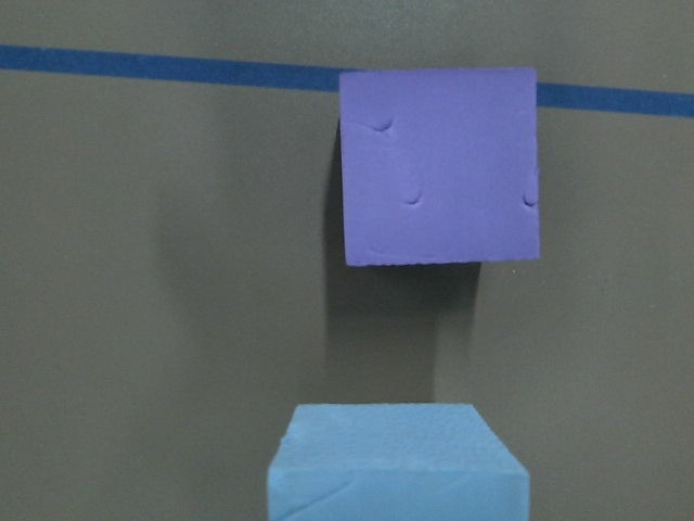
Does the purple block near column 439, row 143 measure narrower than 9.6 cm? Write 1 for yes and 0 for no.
1
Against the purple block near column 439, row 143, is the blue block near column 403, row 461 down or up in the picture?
Down.
